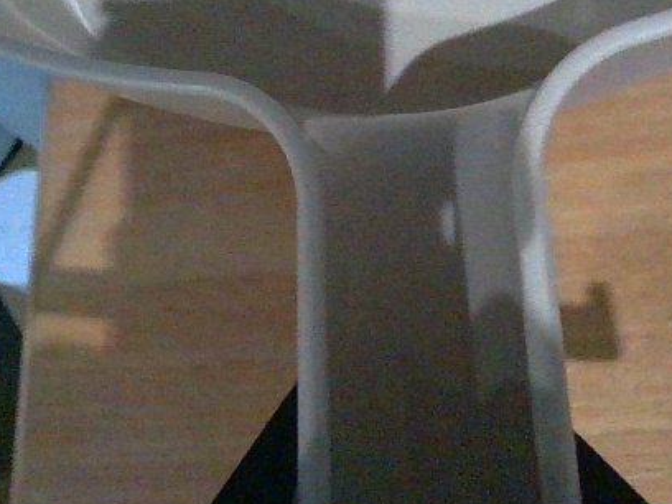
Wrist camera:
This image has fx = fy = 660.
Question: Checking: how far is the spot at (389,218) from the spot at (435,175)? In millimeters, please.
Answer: ~8 millimeters

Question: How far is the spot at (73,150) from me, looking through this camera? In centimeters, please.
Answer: It's about 22.4 centimeters away.

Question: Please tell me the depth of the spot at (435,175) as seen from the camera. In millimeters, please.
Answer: Depth: 87 millimeters.

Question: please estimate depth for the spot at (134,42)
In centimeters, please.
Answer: Its depth is about 16.0 centimeters.

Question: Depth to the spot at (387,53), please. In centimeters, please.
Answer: About 15.1 centimeters from the camera.

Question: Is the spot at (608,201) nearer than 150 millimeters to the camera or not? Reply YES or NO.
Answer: NO

